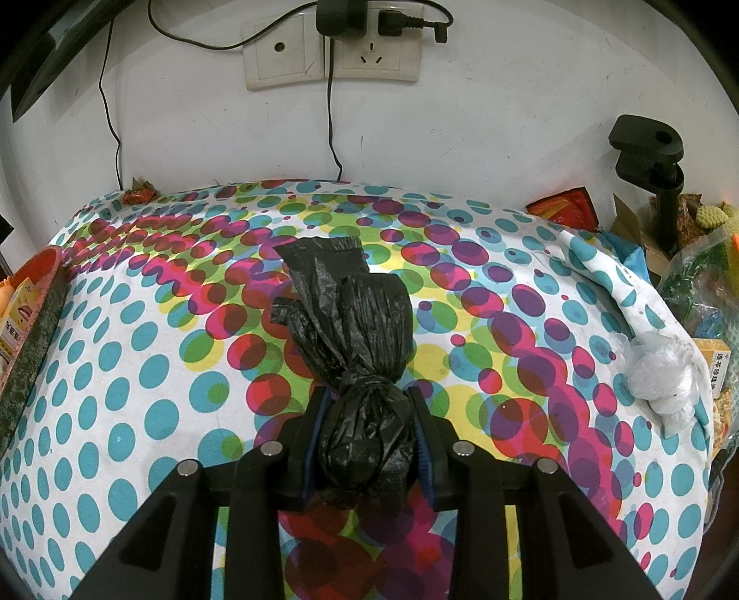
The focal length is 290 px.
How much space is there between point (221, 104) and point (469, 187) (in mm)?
290

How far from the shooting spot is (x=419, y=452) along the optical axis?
0.265 ft

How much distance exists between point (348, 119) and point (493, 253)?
0.186m

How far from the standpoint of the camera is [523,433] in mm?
112

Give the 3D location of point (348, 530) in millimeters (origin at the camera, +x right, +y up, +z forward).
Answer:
(-7, -87, 88)

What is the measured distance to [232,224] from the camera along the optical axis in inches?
9.10

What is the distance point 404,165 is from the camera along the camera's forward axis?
0.258 metres

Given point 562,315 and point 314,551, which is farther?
point 562,315

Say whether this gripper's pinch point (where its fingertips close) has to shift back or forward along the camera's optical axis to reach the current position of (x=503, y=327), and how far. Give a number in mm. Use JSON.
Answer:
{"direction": "forward", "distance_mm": 26}

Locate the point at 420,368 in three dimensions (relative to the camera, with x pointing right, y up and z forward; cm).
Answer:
(2.7, -2.8, 13.8)

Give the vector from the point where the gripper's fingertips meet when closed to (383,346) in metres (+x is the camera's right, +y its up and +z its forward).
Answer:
(0.005, 0.023, -0.019)

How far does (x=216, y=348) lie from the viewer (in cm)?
14.5

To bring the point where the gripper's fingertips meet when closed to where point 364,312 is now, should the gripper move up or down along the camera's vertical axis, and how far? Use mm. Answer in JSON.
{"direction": "up", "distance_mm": 37}

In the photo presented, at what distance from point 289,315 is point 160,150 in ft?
1.182

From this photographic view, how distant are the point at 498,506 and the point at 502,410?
81 mm

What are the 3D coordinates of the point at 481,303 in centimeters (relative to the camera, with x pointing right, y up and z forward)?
(7.2, 0.5, 16.8)

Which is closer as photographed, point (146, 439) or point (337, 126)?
point (146, 439)

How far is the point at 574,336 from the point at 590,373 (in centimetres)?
2.9

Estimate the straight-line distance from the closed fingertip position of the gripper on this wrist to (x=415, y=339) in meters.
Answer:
0.040

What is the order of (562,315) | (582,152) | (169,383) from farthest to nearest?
(582,152) > (562,315) > (169,383)

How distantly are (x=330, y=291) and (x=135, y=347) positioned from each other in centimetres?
14.5

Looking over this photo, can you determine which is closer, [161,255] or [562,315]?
[562,315]

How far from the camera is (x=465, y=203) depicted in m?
0.258

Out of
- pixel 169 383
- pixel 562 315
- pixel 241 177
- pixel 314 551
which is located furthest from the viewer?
pixel 241 177

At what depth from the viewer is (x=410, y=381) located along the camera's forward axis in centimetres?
13.4

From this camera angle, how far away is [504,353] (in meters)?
0.143

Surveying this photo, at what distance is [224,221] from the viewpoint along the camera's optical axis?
0.773ft
